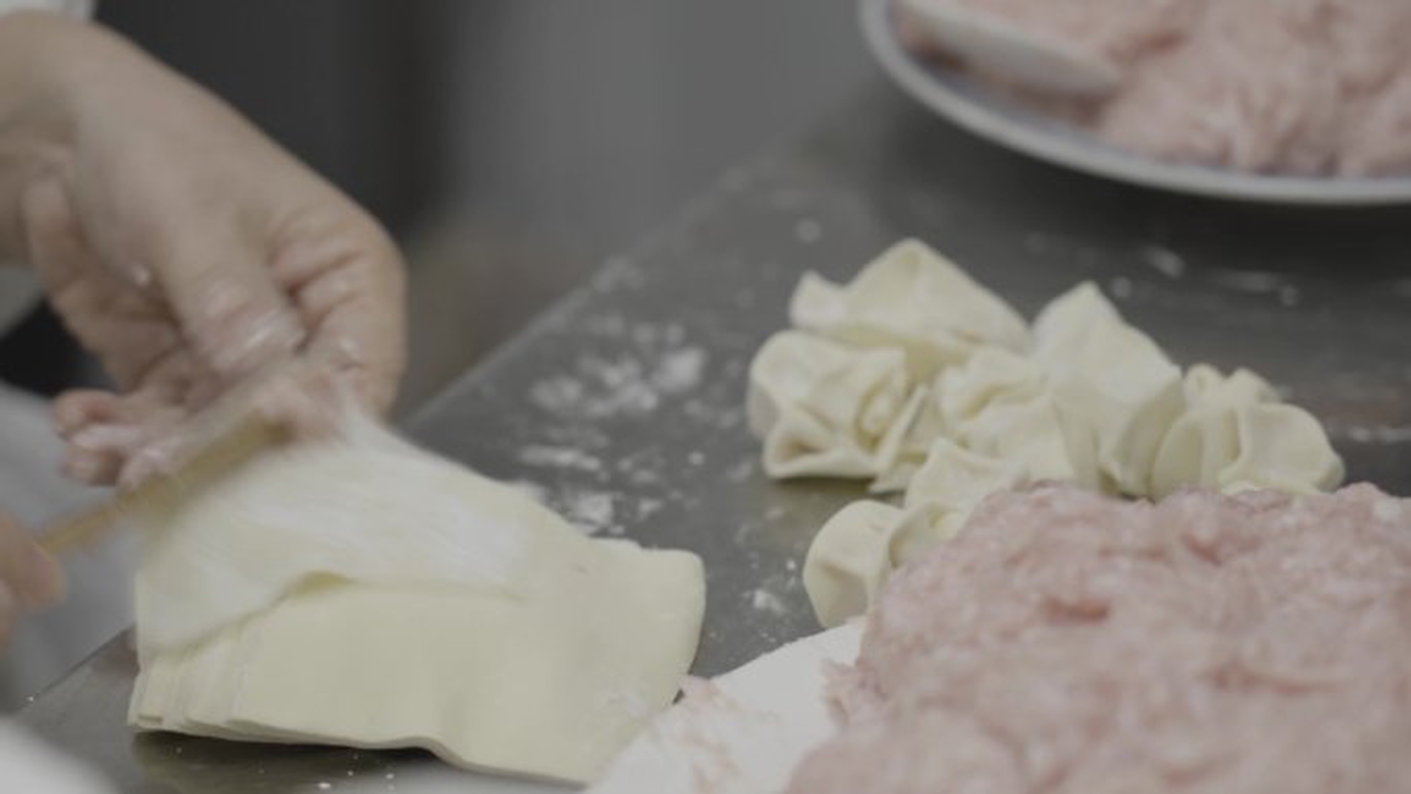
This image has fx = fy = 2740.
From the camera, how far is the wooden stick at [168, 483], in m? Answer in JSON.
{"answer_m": 0.512}
